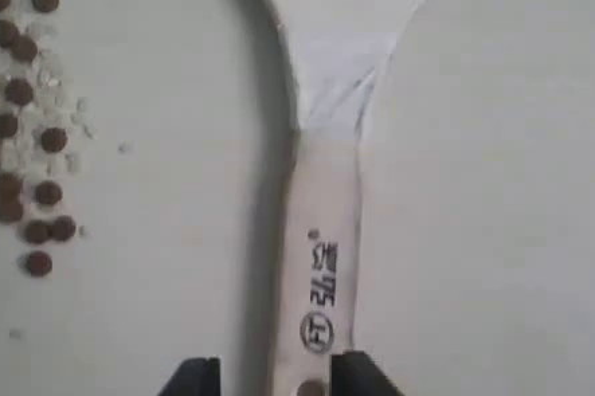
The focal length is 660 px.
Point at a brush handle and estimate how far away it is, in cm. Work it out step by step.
Location: (323, 203)
Opposite edges: (278, 297), (353, 303)
Size in the image = sqrt((353 - 278)^2 + (303 - 297)^2) = 75 px
Real size ≈ 2.3 cm
Distance from the camera = focal length * real size / size in the image = 660 * 2.3 / 75 = 20.2 cm
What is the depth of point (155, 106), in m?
0.209
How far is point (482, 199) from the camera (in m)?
0.211
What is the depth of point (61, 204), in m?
0.209
